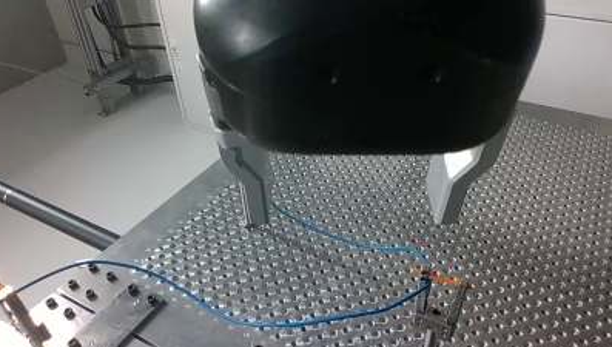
viewer distance to the surface at x=141, y=145 (centimetres):
208.1
dist the surface at x=168, y=171 to the surface at x=578, y=51 (centimetres):
148.1
the surface at x=94, y=133 vs the surface at x=322, y=330 nearer camera:
surface at x=322, y=330
the surface at x=557, y=145 depth estimate (centimetres):
75.9
